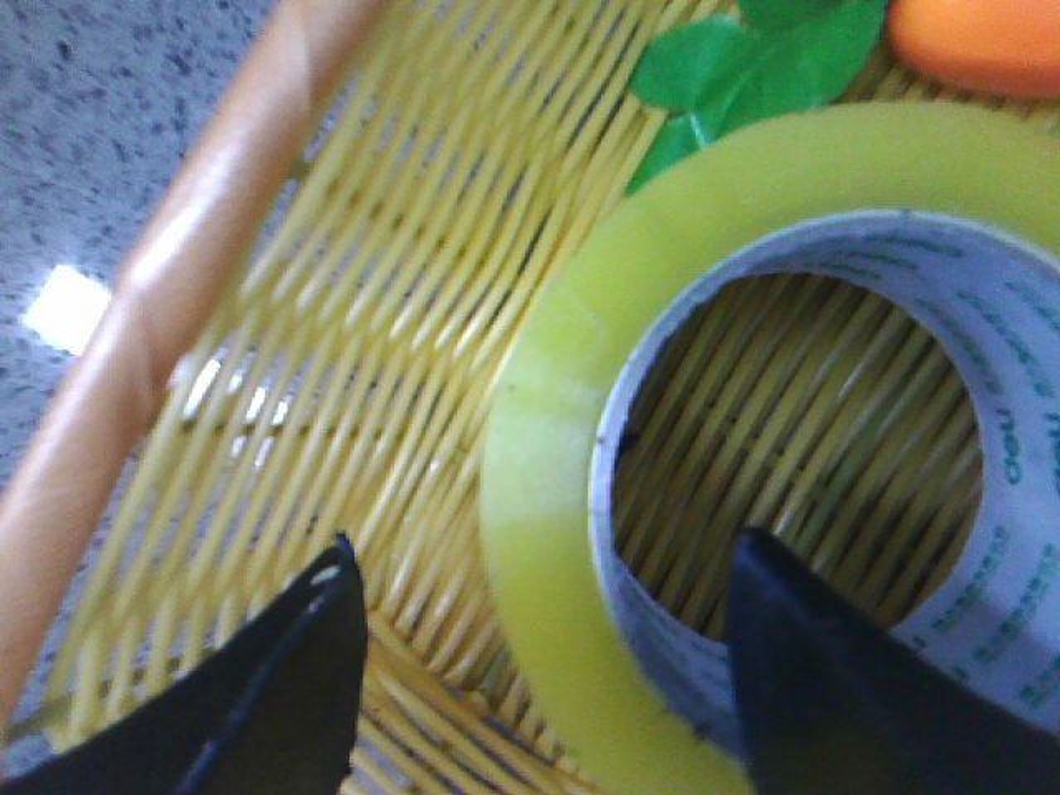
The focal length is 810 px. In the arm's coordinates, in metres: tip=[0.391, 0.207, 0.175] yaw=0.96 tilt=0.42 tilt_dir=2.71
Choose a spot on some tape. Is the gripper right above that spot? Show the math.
Tape: at (925, 206)
Where the gripper would land: (541, 600)
Gap right in the image ≈ 0.056 m
Gap up in the image ≈ 0.054 m
Image right, in the arm's axes = (cos(yaw), sin(yaw)) = (cos(0.96), sin(0.96)) = (0.574, 0.819)
Image up, in the arm's axes = (-sin(yaw), cos(yaw)) = (-0.819, 0.574)
Move = gap right × image right + gap up × image up = 0.056 × (0.574, 0.819) + 0.054 × (-0.819, 0.574) = (-0.012, 0.077) m
Goal = tip + move = (0.391, 0.207) + (-0.012, 0.077) = (0.379, 0.284) m
Length of the move = √((-0.012)² + 0.077²) = 0.078 m
Lined up (within 0.02 m)? 0.078 ≥ 0.02, so no
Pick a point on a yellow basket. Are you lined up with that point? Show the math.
Yellow basket: at (322, 413)
Where the gripper would land: (541, 600)
Gap right in the image ≈ -0.040 m
Gap up in the image ≈ 0.029 m
Image right, in the arm's axes = (cos(yaw), sin(yaw)) = (cos(0.96), sin(0.96)) = (0.574, 0.819)
Image up, in the arm's axes = (-sin(yaw), cos(yaw)) = (-0.819, 0.574)
Move = gap right × image right + gap up × image up = -0.040 × (0.574, 0.819) + 0.029 × (-0.819, 0.574) = (-0.047, -0.016) m
Goal = tip + move = (0.391, 0.207) + (-0.047, -0.016) = (0.344, 0.191) m
Length of the move = √((-0.047)² + (-0.016)²) = 0.050 m
Lined up (within 0.02 m)? 0.050 ≥ 0.02, so no
